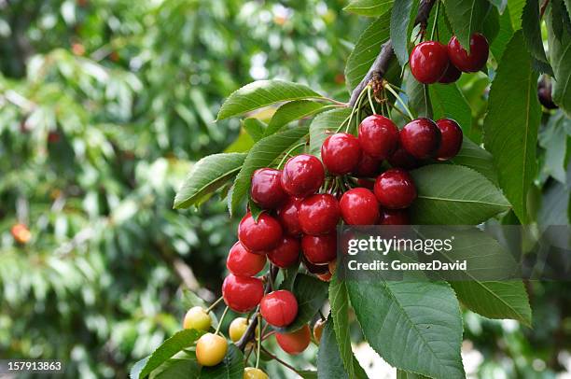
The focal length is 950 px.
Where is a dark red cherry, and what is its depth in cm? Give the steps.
Position in the image: (395, 189)
Edges: (379, 175), (411, 203)
Span in pixels = sqrt((411 - 379)**2 + (203 - 175)**2) = 43 px
True span ~ 2.2 cm
Depth = focal length * true span / span in pixels = 950 * 2.2 / 43 = 48.6 cm
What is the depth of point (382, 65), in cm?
56.5
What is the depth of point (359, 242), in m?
0.51
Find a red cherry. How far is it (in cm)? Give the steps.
Position in the image: (302, 175)
Edges: (285, 191), (318, 160)
Span in pixels = sqrt((318 - 285)**2 + (191 - 160)**2) = 45 px
True span ~ 2.4 cm
Depth = focal length * true span / span in pixels = 950 * 2.4 / 45 = 50.7 cm
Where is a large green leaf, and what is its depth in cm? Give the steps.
Position in the image: (514, 124)
Edges: (514, 35), (522, 221)
Span in pixels = sqrt((522 - 514)**2 + (221 - 35)**2) = 186 px
True span ~ 11.6 cm
Depth = focal length * true span / span in pixels = 950 * 11.6 / 186 = 59.2 cm
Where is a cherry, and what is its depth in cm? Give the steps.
Position in the image: (259, 232)
Edges: (238, 232), (281, 233)
Span in pixels = sqrt((281 - 238)**2 + (233 - 232)**2) = 43 px
True span ~ 2.4 cm
Depth = focal length * true span / span in pixels = 950 * 2.4 / 43 = 53.0 cm
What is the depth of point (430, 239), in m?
0.51
